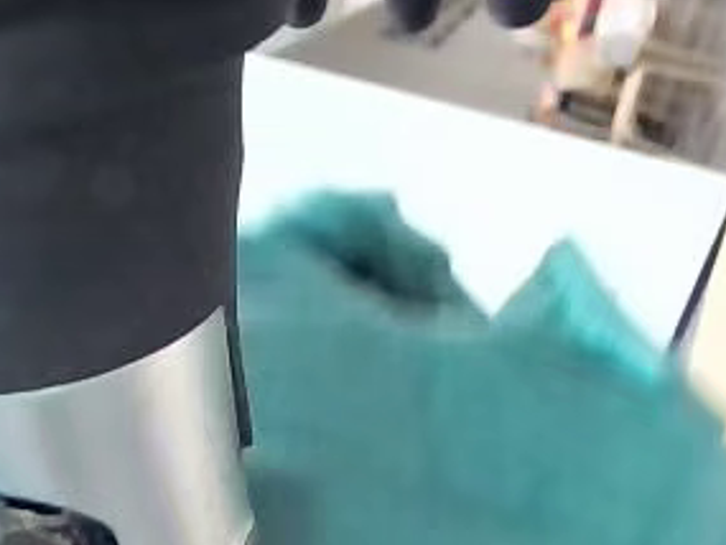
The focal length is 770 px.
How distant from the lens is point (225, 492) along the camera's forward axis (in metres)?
0.074

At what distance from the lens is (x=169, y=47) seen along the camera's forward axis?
52mm

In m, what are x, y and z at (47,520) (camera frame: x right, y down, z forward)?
(-0.028, 0.021, 0.068)

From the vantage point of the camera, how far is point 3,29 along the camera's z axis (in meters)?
0.046

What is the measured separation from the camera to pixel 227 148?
64 millimetres

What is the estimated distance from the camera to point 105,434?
0.214 feet

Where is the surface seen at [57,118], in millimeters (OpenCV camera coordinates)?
(-21, -10, 50)

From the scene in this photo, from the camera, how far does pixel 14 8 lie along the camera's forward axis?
4.5cm

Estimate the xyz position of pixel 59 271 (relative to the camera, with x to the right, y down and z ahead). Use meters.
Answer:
(-0.023, 0.000, 0.057)

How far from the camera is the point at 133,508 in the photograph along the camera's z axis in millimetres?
69

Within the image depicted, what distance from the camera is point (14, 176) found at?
0.169 feet

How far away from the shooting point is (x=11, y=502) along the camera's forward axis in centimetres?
6.8
